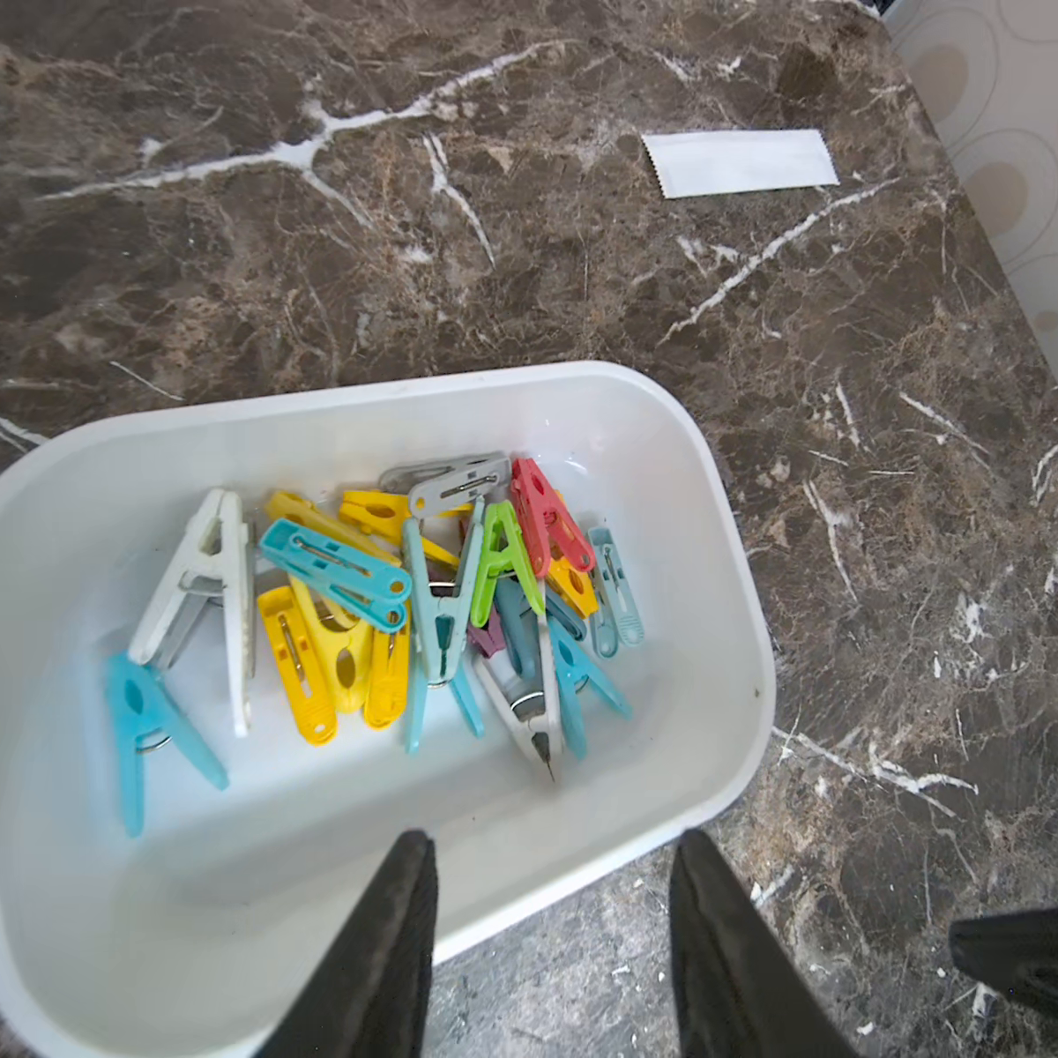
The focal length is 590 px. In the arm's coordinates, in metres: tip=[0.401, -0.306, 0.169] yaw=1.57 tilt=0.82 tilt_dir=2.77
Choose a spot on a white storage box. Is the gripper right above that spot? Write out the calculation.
White storage box: at (151, 945)
Going straight down, the gripper lands at: (408, 774)
Error right in the image ≈ -0.077 m
Error up in the image ≈ -0.041 m
Image right, in the arm's axes = (cos(yaw), sin(yaw)) = (cos(1.57), sin(1.57)) = (0.001, 1.000)
Image up, in the arm's axes = (-sin(yaw), cos(yaw)) = (-1.000, 0.001)
Move = error right × image right + error up × image up = -0.077 × (0.001, 1.000) + (-0.041) × (-1.000, 0.001) = (0.041, -0.077) m
Goal = tip + move = (0.401, -0.306) + (0.041, -0.077) = (0.442, -0.383) m
Distance to move = √(0.041² + (-0.077)²) = 0.087 m
Lined up (within 0.02 m)? 0.087 ≥ 0.02, so no
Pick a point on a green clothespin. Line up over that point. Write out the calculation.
Green clothespin: at (503, 541)
Going straight down, the gripper lands at: (408, 774)
Error right in the image ≈ 0.032 m
Error up in the image ≈ 0.088 m
Image right, in the arm's axes = (cos(yaw), sin(yaw)) = (cos(1.57), sin(1.57)) = (0.001, 1.000)
Image up, in the arm's axes = (-sin(yaw), cos(yaw)) = (-1.000, 0.001)
Move = error right × image right + error up × image up = 0.032 × (0.001, 1.000) + 0.088 × (-1.000, 0.001) = (-0.088, 0.032) m
Goal = tip + move = (0.401, -0.306) + (-0.088, 0.032) = (0.313, -0.274) m
Distance to move = √((-0.088)² + 0.032²) = 0.094 m
Lined up before moving (within 0.02 m)? 0.094 ≥ 0.02, so no
